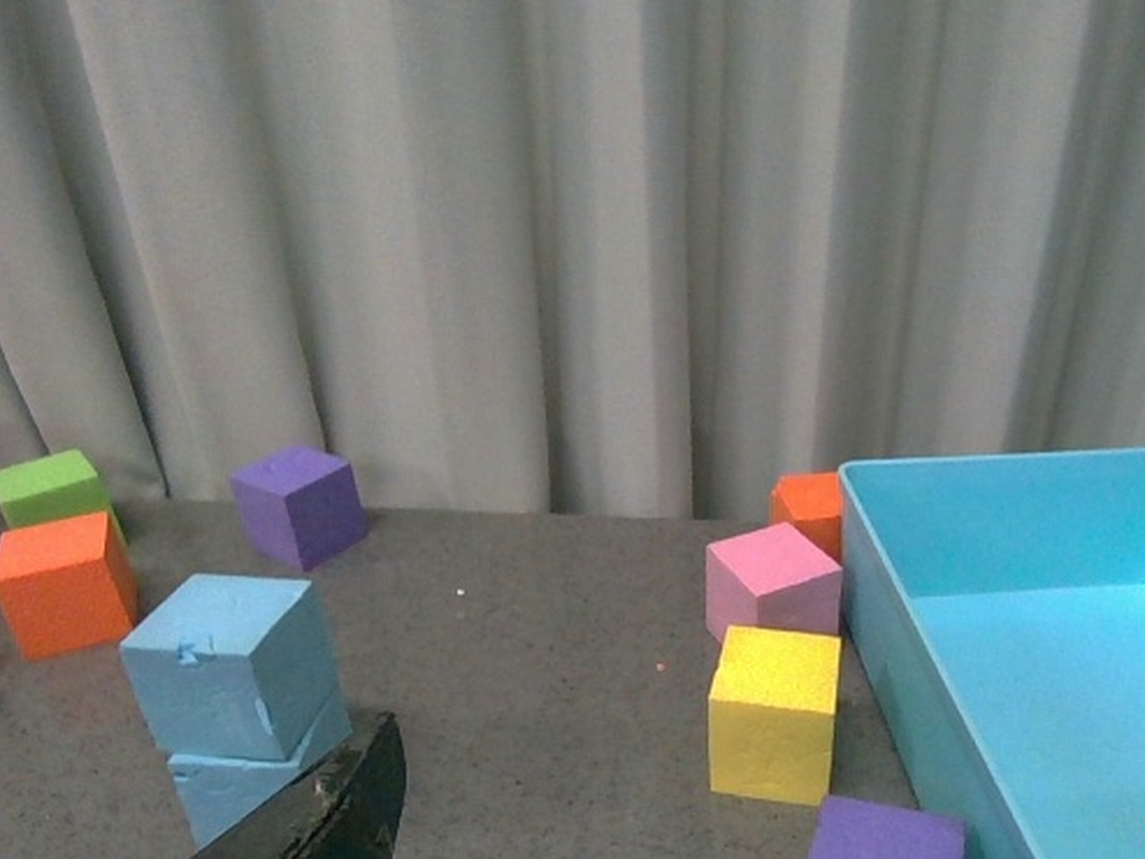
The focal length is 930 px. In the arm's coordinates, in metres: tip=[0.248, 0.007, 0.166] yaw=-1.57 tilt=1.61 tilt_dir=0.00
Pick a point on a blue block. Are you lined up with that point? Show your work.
Blue block: at (231, 665)
Going straight down, the gripper lands: below the picture
Gap right in the picture ≈ -0.198 m
Gap up in the picture ≈ 0.226 m
Picture right, in the arm's axes = (cos(yaw), sin(yaw)) = (cos(-1.57), sin(-1.57)) = (0.001, -1.000)
Picture up, in the arm's axes = (-sin(yaw), cos(yaw)) = (1.000, 0.001)
Move = gap right · picture right + gap up · picture up = -0.198 · (0.001, -1.000) + 0.226 · (1.000, 0.001) = (0.226, 0.198) m
New position = tip + move = (0.248, 0.007) + (0.226, 0.198) = (0.474, 0.205) m
Distance to move = √(0.226² + 0.198²) = 0.300 m
Lined up (within 0.02 m)? 0.300 ≥ 0.02, so no
